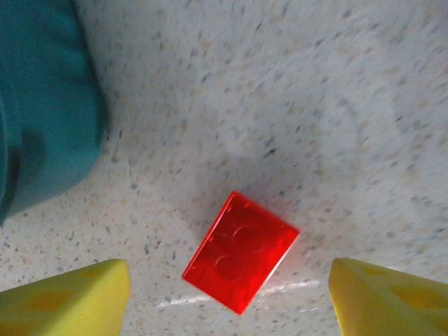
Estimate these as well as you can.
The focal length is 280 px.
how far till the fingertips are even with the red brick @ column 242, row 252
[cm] 2.0cm.
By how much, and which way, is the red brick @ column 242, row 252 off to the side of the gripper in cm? Right: 0.6cm.
